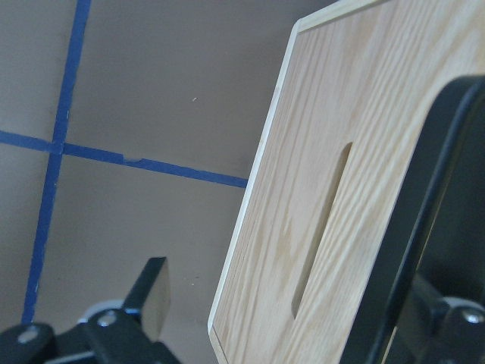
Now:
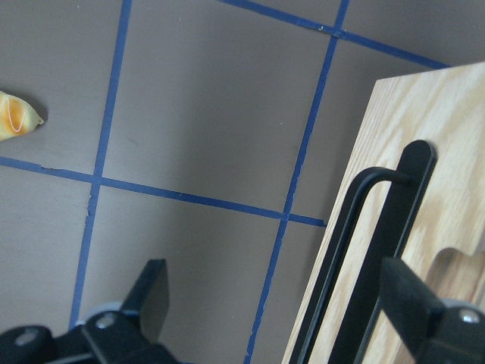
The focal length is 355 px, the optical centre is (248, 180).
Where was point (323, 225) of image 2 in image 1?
[124, 163]
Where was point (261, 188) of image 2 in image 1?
[7, 100]
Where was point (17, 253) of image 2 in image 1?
out of view
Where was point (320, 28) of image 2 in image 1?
out of view
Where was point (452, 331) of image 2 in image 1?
on the gripper
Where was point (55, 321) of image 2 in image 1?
out of view
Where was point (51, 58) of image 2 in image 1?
out of view
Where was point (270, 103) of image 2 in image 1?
out of view
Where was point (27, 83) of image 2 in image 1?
out of view
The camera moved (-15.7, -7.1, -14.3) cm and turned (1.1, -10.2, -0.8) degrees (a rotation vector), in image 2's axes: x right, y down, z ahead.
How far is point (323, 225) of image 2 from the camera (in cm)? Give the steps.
In image 1: (124, 163)
Lens distortion: small
Without the rotation = (124, 163) rotated by (-1.1, 10.2, 0.8) degrees = (192, 169)
Disparity in x = 192 − 323 = -131 px
Pixels from centre = 192 − 248 = -56 px
Depth = (focal length × move right − pixels from centre × move ahead) ÷ disparity = (355 × (-15.7) − (-56) × (-14.3)) ÷ (-131) = (-5573.5 − 800.8) ÷ (-131) = -6374.3 ÷ (-131) = 48.7 cm
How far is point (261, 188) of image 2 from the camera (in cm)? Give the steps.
In image 1: (7, 100)
Lens distortion: small
Without the rotation = (7, 100) rotated by (-1.1, 10.2, 0.8) degrees = (92, 112)
Disparity in x = 92 − 261 = -169 px
Pixels from centre = 92 − 248 = -156 px
Depth = (focal length × move right − pixels from centre × move ahead) ÷ disparity = (355 × (-15.7) − (-156) × (-14.3)) ÷ (-169) = (-5573.5 − 2230.8) ÷ (-169) = -7804.3 ÷ (-169) = 46.2 cm
